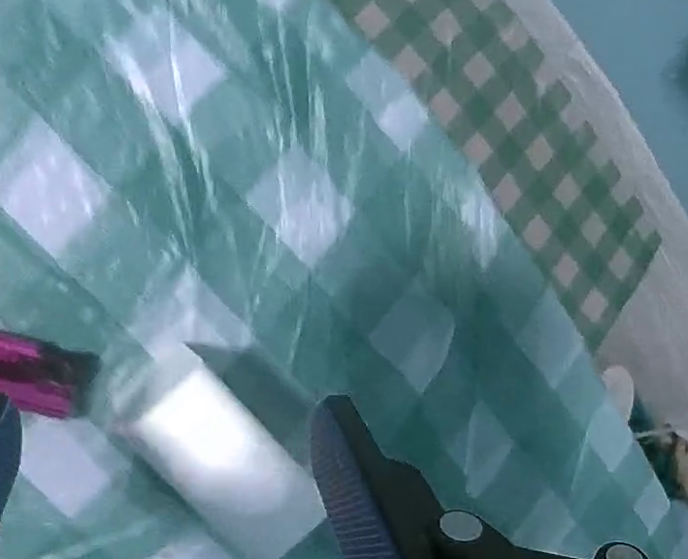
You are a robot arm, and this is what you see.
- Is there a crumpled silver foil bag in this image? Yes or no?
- no
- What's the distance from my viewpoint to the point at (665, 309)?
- 33.4 inches
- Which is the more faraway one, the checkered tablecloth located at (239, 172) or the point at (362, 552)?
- the checkered tablecloth located at (239, 172)
